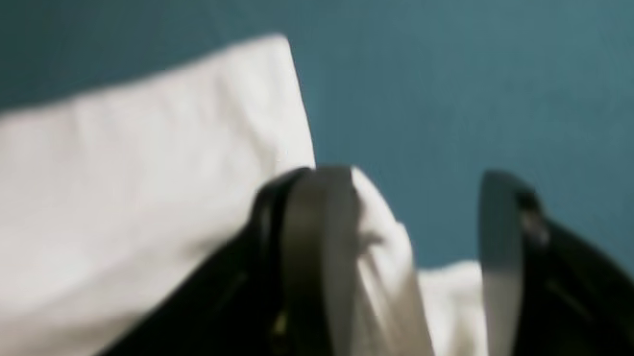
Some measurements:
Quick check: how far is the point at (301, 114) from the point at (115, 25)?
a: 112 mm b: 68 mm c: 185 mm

a

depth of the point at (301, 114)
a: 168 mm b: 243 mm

b

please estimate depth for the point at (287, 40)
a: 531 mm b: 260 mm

b

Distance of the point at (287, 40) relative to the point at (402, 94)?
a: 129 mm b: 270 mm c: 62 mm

c

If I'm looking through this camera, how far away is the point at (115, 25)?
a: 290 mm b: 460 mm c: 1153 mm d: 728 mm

a

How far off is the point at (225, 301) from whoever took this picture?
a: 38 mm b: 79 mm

b

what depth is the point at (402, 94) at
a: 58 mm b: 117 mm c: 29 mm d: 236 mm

d

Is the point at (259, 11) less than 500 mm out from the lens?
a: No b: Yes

b

